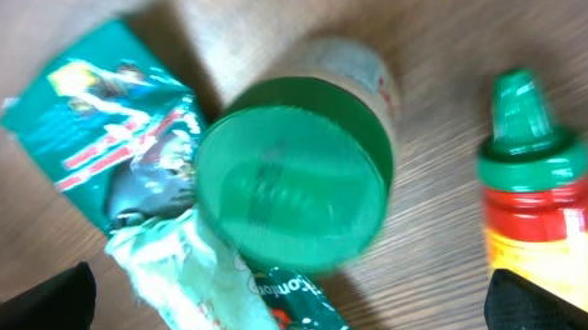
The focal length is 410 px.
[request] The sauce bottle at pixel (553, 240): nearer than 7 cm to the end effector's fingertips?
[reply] No.
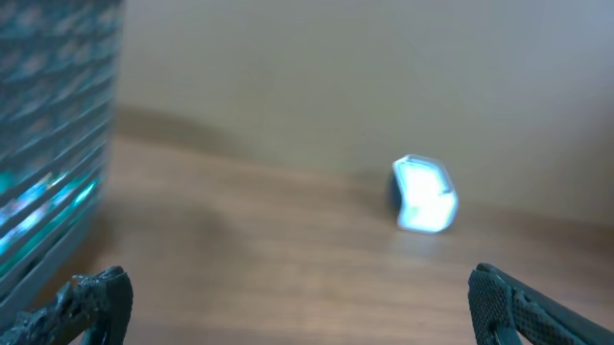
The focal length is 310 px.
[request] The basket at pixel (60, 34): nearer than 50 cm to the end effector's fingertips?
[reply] Yes.
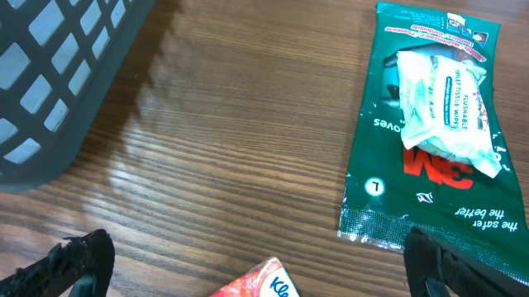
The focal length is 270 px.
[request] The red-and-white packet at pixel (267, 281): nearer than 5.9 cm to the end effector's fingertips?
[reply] No.
